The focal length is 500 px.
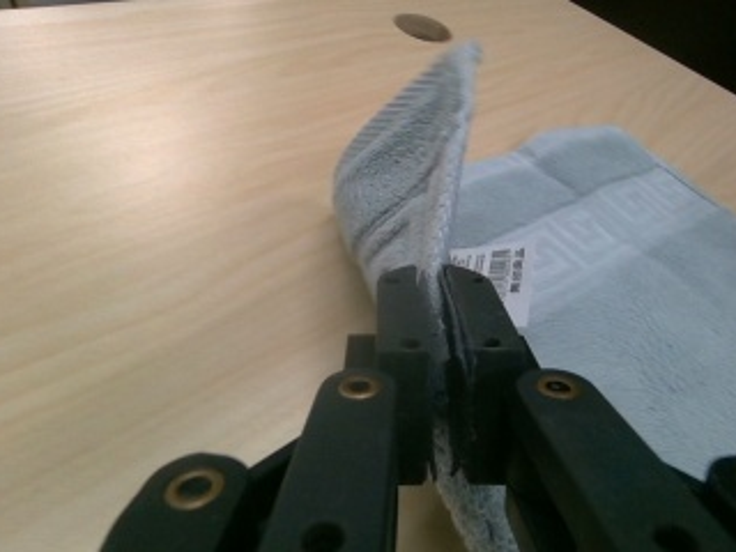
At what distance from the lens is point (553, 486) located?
0.195 feet

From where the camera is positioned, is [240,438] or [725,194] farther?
[725,194]

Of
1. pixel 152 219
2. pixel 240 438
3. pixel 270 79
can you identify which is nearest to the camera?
pixel 240 438

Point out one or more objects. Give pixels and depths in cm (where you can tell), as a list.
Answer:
- pale blue towel (631, 286): 25.0 cm
- white barcode label (500, 277)

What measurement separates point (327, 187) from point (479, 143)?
11.2 cm

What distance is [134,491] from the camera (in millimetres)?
147

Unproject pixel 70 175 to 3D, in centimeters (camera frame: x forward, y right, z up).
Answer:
(22.0, -13.0, 4.4)

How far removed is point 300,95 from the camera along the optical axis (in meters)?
0.300

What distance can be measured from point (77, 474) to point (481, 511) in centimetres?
11.8

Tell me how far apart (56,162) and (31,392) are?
0.113 meters

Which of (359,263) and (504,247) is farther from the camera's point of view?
(504,247)

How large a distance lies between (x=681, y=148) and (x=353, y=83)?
9.82 inches

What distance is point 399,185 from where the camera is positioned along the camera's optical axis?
0.176 m

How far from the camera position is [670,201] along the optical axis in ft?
1.007

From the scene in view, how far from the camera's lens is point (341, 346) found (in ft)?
0.631

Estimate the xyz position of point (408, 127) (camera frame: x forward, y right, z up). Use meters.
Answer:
(0.177, 0.014, 0.053)

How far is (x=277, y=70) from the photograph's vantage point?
0.314 meters

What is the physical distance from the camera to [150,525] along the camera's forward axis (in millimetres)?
53
